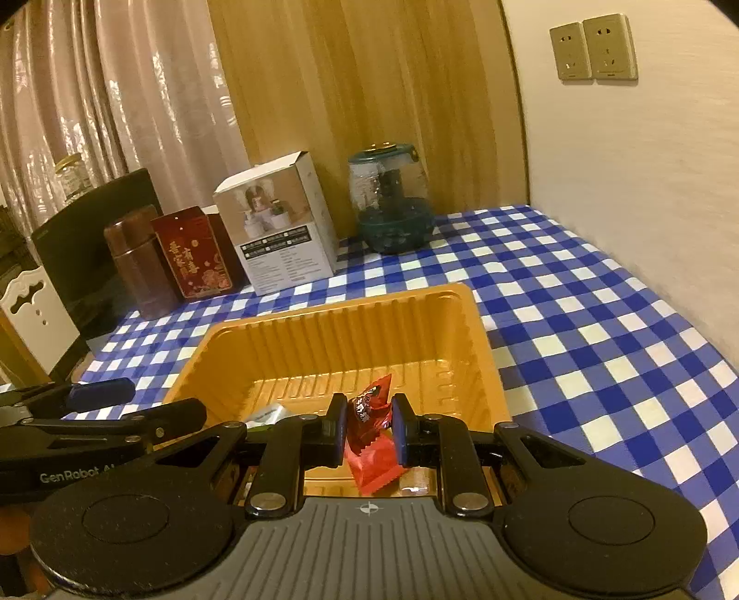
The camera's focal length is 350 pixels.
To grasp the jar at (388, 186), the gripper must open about 0.115 m.
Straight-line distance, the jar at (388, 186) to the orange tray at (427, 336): 0.260 m.
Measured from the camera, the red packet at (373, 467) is 0.222 m away.
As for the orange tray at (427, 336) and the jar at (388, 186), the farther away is the jar.
